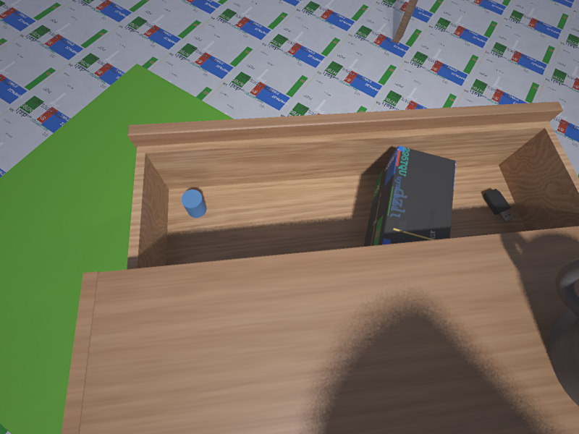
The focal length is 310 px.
Q: Compute the depth of the plug @ column 498, row 205 in camera coordinates. [inches] Answer in a sentence.
A: The camera is 14.5 inches from the plug @ column 498, row 205.
Q: I need the actual distance from the box @ column 412, row 199 to the plug @ column 498, row 205, not the on-screen one. [inches] Tell me briefly.
A: Just about 5.9 inches.
Q: Estimate how far the spot at column 175, row 352 lies from the spot at column 111, row 309 in the physical scene. [inches] Tell me briefly.
A: Estimated: 2.1 inches.
